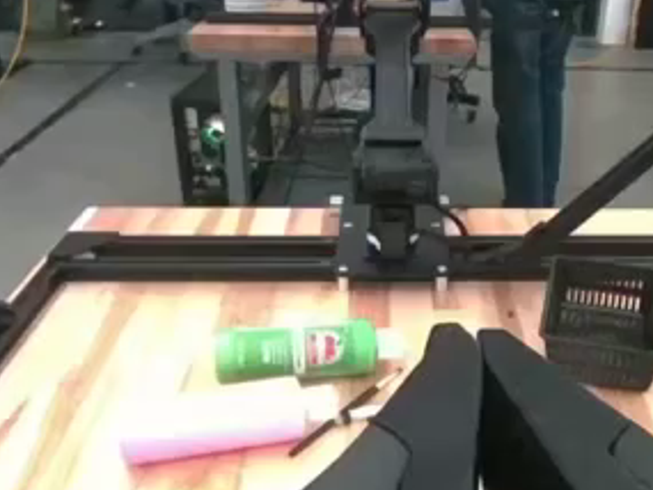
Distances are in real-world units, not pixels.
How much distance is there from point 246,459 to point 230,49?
1.441 metres

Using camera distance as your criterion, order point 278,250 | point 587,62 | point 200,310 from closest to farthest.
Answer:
point 200,310, point 278,250, point 587,62

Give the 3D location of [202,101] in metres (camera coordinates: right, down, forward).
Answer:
(-0.400, -0.474, 2.512)

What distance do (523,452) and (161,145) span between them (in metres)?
3.373

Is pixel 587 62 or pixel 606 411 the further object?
pixel 587 62

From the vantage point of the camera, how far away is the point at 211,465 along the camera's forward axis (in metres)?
0.584

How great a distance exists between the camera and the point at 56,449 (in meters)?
0.612

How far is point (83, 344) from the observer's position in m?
0.737

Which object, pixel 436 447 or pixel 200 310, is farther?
pixel 200 310

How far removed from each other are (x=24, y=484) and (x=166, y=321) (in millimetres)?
218

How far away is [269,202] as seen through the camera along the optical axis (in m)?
2.581

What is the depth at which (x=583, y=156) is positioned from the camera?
2871 mm

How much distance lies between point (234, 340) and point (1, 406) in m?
0.203

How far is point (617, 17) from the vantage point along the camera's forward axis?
3923 mm

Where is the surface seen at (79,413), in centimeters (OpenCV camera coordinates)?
(-20.4, 14.0, 64.9)

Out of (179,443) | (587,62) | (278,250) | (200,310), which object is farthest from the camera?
(587,62)

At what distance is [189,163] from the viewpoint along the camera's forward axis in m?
2.549

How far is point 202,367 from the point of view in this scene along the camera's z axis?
2.274 ft

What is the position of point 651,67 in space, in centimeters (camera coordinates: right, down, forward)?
(179.4, -98.1, 388.9)

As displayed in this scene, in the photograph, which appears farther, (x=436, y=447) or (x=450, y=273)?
(x=450, y=273)

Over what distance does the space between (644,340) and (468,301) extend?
0.182 m

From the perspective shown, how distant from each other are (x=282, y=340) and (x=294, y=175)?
2131mm

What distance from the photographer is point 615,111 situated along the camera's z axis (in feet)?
10.823
